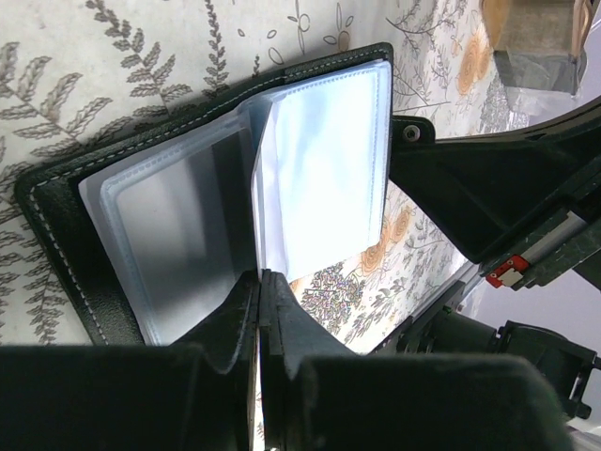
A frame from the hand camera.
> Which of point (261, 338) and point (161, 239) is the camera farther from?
point (161, 239)
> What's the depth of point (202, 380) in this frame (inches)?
1.5
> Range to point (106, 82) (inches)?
4.1
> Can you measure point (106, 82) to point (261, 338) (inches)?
3.1
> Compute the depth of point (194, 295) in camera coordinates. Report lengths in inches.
5.7
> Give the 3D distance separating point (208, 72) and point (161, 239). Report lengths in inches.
2.2
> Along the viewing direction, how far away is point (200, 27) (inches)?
4.8
